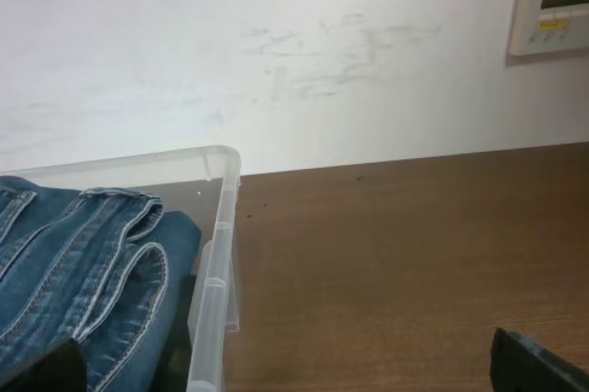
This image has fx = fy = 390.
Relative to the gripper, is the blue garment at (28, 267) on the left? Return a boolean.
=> True
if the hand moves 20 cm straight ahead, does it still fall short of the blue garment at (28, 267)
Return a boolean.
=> False
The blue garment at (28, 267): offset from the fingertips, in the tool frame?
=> Left: 15.2 cm; down: 5.9 cm; forward: 13.5 cm
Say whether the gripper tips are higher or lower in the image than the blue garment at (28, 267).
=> Lower
